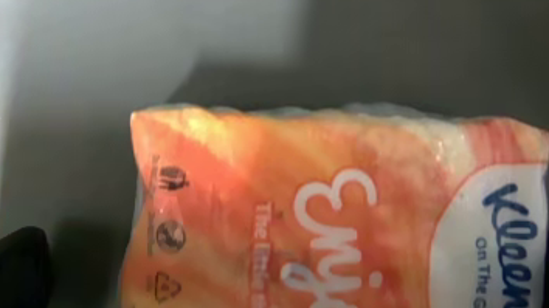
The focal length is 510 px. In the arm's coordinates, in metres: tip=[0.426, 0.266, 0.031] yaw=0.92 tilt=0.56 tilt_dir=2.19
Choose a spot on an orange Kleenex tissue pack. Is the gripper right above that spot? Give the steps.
Orange Kleenex tissue pack: pixel (329, 234)
Going straight down, the gripper lands at: (281, 257)
Offset right in the image ≈ 0.005 m
Offset up in the image ≈ 0.009 m
Image right, in the arm's axes = (cos(yaw), sin(yaw)) = (cos(0.92), sin(0.92)) = (0.606, 0.796)
Image up, in the arm's axes = (-sin(yaw), cos(yaw)) = (-0.796, 0.606)
Move = offset right × image right + offset up × image up = 0.005 × (0.606, 0.796) + 0.009 × (-0.796, 0.606) = (-0.004, 0.009) m
Goal = tip + move = (0.426, 0.266) + (-0.004, 0.009) = (0.422, 0.275) m
Length of the move = √((-0.004)² + 0.009²) = 0.010 m
Lined up (within 0.02 m)? 0.010 < 0.02, so yes
